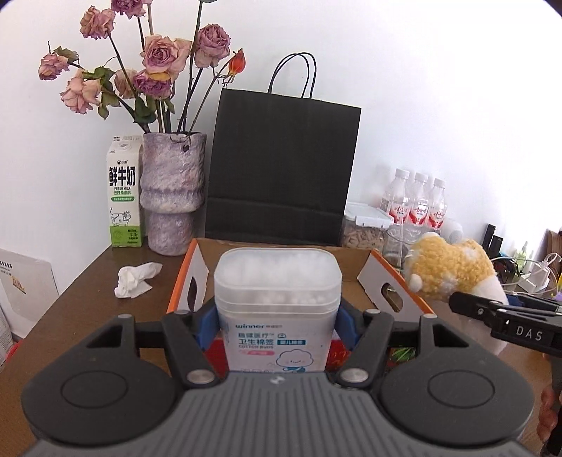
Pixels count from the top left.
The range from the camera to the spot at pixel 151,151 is 41.4 centimetres.
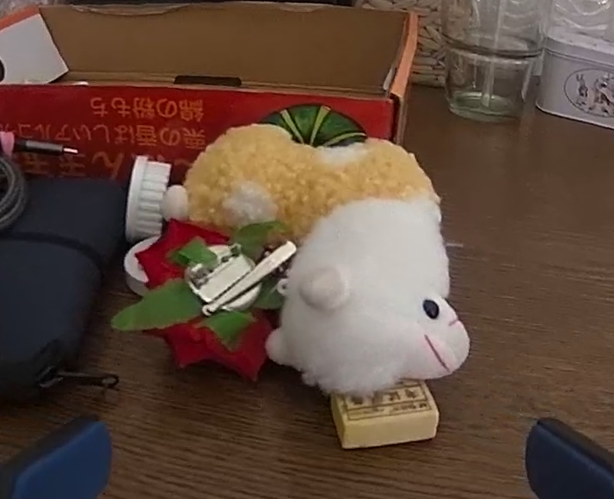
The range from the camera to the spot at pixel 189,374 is 22.8 centimetres.
